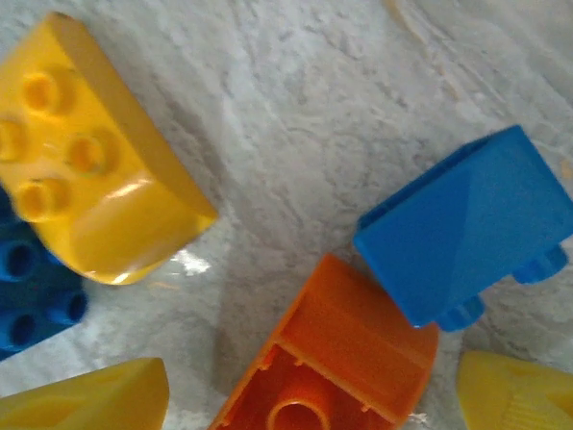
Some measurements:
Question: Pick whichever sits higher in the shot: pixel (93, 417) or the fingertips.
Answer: The fingertips are higher in the shot.

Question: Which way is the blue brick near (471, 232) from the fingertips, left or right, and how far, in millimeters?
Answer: From here, 25 millimeters to the right.

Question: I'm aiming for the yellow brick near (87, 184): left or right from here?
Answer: That's left.

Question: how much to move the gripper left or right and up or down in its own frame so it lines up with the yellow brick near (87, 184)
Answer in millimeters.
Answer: It's 49 millimeters to the left and 47 millimeters up.

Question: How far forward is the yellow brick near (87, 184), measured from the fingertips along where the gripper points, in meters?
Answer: 0.009 meters.

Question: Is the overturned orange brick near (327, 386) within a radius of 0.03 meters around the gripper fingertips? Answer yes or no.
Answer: Yes

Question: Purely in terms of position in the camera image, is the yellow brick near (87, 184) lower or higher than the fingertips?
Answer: In the camera image, the yellow brick near (87, 184) appears higher than the fingertips.

